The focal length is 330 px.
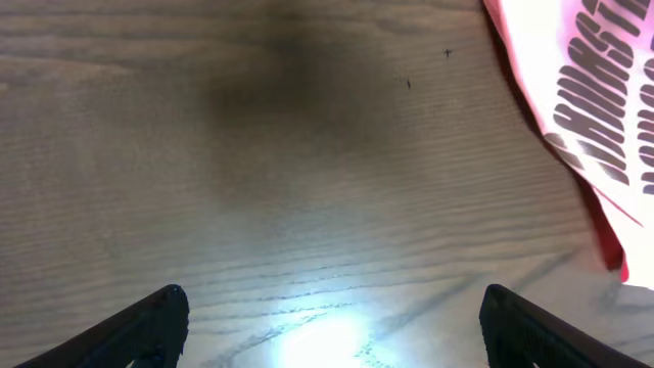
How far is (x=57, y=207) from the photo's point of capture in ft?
0.675

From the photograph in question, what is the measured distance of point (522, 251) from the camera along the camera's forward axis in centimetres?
24.5

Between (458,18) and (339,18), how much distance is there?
0.289 feet

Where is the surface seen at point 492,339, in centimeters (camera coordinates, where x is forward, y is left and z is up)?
(8.9, -4.4, -4.2)

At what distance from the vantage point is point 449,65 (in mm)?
240

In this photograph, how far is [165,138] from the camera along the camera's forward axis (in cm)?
21.5

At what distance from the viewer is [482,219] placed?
242 mm

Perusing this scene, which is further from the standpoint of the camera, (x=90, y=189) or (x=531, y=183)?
(x=531, y=183)

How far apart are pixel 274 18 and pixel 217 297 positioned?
0.191 m

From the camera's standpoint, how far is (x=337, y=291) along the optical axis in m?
0.227

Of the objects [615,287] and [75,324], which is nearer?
[75,324]

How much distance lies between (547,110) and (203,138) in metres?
0.247

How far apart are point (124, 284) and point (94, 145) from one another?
90 mm

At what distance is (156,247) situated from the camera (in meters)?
0.213

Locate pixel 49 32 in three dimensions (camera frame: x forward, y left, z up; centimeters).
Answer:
(20.6, 17.6, 9.6)

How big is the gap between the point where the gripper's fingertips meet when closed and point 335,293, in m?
0.138

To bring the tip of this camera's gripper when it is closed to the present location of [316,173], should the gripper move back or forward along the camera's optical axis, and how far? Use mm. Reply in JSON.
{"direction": "forward", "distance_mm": 132}

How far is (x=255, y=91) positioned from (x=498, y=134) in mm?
177

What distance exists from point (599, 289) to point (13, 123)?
0.423 m

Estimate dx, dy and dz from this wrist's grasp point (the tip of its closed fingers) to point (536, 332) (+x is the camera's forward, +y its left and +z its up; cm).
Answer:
(-2.5, -4.5, 0.2)

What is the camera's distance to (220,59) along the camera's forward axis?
0.721ft

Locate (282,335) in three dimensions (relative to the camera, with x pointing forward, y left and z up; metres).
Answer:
(0.222, 0.032, -0.101)

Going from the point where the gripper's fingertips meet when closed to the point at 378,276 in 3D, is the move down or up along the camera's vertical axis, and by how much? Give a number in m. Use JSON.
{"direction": "down", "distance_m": 0.030}

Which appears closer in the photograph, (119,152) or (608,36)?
(119,152)

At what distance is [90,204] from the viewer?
0.208 meters
